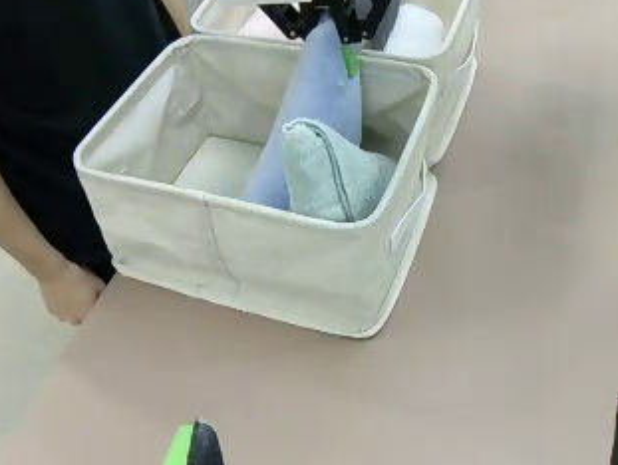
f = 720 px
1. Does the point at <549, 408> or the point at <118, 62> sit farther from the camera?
point at <118, 62>
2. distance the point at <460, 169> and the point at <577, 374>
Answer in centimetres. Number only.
28.6
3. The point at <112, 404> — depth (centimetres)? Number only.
57.5
